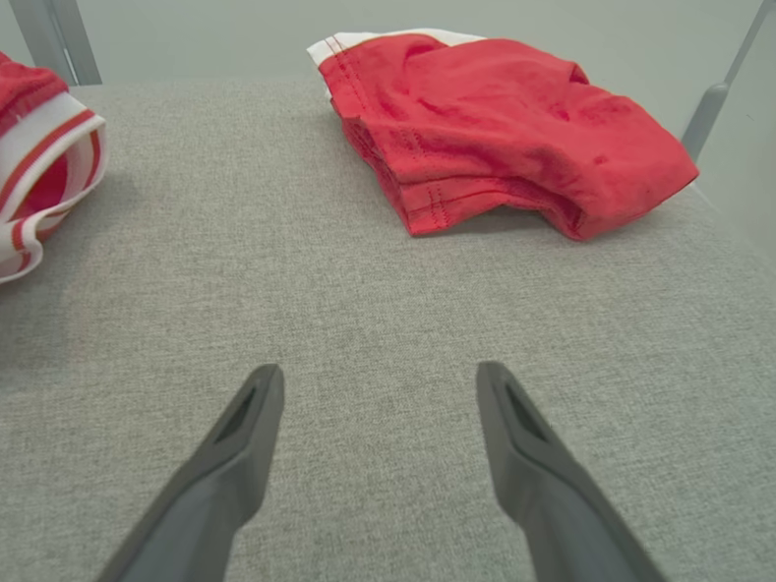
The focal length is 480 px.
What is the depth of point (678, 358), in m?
0.20
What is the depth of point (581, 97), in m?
0.28
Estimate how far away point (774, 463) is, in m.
0.17
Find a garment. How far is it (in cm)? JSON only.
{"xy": [486, 131], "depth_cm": 22.4}
